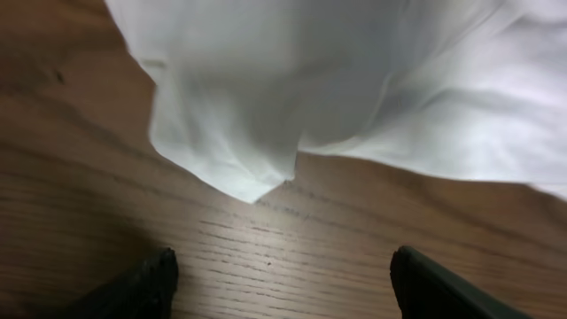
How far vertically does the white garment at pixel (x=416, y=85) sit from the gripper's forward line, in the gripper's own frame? Up 4.2 cm.
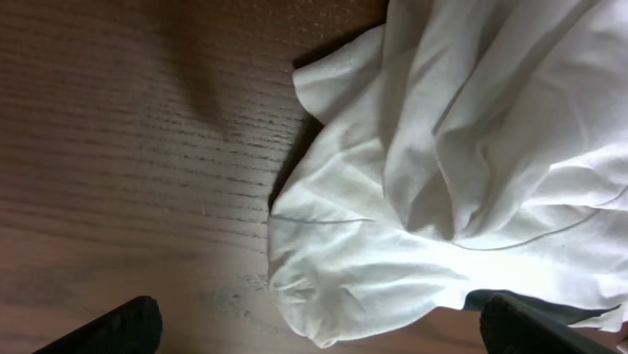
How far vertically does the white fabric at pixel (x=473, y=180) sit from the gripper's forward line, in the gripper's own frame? Up 3.0 cm.
